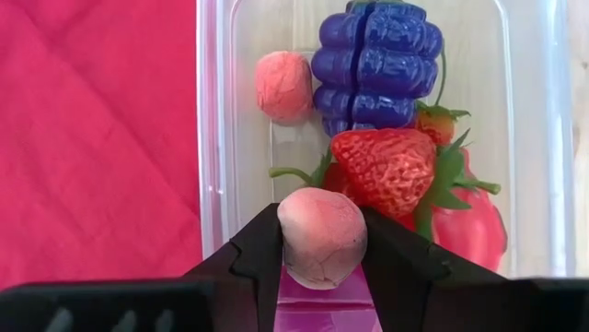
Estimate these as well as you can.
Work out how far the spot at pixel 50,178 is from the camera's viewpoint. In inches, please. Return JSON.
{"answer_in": 5.4}
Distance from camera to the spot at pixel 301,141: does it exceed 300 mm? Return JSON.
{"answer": false}
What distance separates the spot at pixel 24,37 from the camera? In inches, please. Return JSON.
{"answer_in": 5.3}
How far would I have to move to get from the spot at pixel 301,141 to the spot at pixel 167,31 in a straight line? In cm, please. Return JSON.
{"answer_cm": 8.1}
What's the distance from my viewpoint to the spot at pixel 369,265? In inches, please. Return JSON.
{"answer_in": 3.6}
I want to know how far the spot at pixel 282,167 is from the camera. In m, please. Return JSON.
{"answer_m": 0.143}
